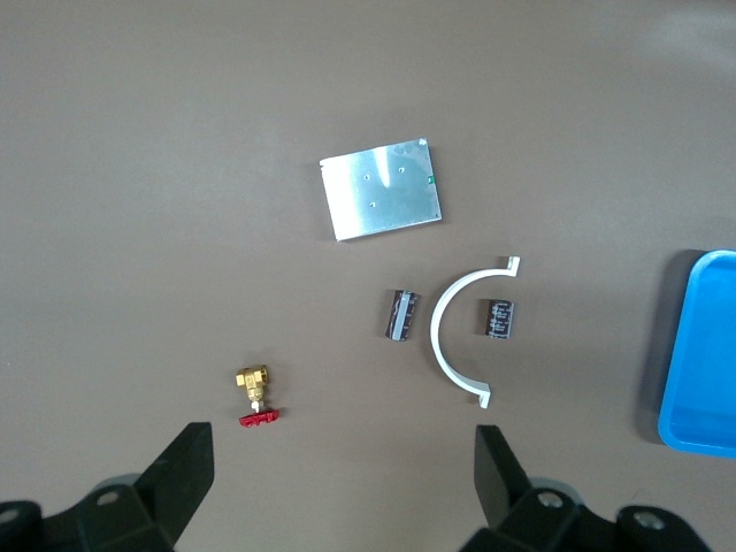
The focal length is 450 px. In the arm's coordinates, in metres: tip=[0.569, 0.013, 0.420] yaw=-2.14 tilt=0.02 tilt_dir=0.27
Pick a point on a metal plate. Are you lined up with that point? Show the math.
Metal plate: at (380, 189)
Spot straight below the gripper: (369, 304)
Gap right in the picture ≈ 0.017 m
Gap up in the picture ≈ 0.145 m
Picture right, in the arm's axes = (cos(yaw), sin(yaw)) = (cos(-2.14), sin(-2.14)) = (-0.539, -0.842)
Picture up, in the arm's axes = (-sin(yaw), cos(yaw)) = (0.842, -0.539)
Move = gap right × picture right + gap up × picture up = 0.017 × (-0.539, -0.842) + 0.145 × (0.842, -0.539) = (0.113, -0.092) m
Target = tip + move = (0.569, 0.013) + (0.113, -0.092) = (0.682, -0.079) m
Distance to move = √(0.113² + (-0.092)²) = 0.146 m
Lined up (within 0.02 m)? 0.146 ≥ 0.02, so no
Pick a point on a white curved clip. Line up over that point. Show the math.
White curved clip: at (478, 388)
Spot straight below the gripper: (369, 304)
Gap right in the picture ≈ 0.139 m
Gap up in the picture ≈ -0.109 m
Picture right, in the arm's axes = (cos(yaw), sin(yaw)) = (cos(-2.14), sin(-2.14)) = (-0.539, -0.842)
Picture up, in the arm's axes = (-sin(yaw), cos(yaw)) = (0.842, -0.539)
Move = gap right × picture right + gap up × picture up = 0.139 × (-0.539, -0.842) + (-0.109) × (0.842, -0.539) = (-0.167, -0.058) m
Target = tip + move = (0.569, 0.013) + (-0.167, -0.058) = (0.402, -0.045) m
Distance to move = √((-0.167)² + (-0.058)²) = 0.177 m
Lined up before moving (within 0.02 m)? 0.177 ≥ 0.02, so no
